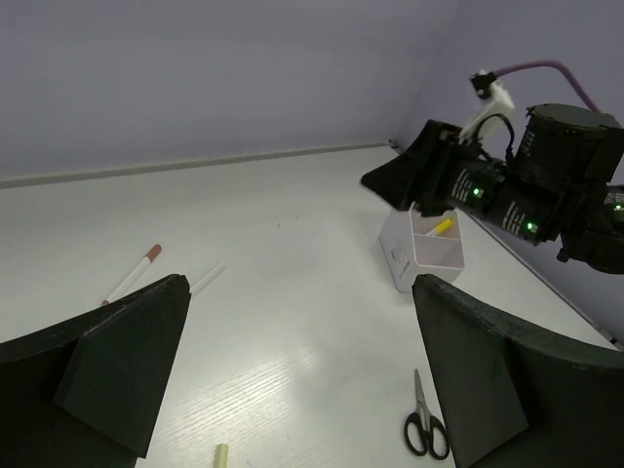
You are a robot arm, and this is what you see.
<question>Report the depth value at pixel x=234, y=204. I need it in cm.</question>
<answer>About 68.5 centimetres.</answer>
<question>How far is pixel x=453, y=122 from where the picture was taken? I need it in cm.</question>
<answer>About 93.0 centimetres.</answer>
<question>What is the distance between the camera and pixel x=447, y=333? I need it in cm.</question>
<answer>About 11.6 centimetres.</answer>
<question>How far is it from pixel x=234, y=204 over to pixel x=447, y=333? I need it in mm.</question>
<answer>About 605 millimetres.</answer>
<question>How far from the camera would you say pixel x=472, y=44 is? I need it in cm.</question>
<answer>About 84.7 centimetres.</answer>
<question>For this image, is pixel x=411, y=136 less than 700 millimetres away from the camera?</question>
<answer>No.</answer>
